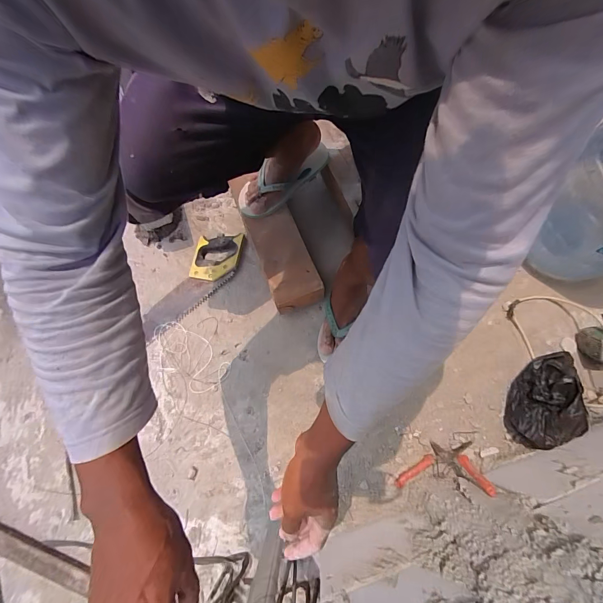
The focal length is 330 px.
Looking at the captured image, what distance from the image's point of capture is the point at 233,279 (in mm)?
815

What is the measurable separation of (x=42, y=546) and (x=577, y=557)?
0.892 meters

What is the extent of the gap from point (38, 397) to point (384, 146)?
2.897 feet

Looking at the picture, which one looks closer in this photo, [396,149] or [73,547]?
[396,149]

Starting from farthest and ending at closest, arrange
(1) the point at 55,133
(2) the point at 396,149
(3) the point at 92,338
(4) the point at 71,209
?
(2) the point at 396,149
(3) the point at 92,338
(4) the point at 71,209
(1) the point at 55,133

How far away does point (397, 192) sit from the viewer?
35.2cm

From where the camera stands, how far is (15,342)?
775 mm

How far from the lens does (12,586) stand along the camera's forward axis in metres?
0.637

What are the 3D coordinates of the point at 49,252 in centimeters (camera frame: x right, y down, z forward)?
(-20.7, -4.0, 26.7)

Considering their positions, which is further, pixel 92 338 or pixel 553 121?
pixel 92 338

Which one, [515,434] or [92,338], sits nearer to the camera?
[92,338]

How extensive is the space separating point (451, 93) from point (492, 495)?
0.593m

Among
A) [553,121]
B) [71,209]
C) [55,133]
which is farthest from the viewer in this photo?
[71,209]

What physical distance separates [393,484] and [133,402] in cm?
56.8

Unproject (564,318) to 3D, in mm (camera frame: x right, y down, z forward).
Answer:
(639, 41, 788)

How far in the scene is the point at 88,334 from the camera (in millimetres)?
286

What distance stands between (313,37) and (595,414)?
33.95 inches

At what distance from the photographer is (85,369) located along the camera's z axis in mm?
285

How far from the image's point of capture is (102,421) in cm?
28.7

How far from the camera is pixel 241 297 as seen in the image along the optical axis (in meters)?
0.804

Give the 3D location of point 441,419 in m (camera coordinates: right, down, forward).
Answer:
(0.307, 0.260, 0.714)

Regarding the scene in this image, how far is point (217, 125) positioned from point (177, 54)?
0.234m

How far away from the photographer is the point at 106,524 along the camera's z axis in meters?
0.286
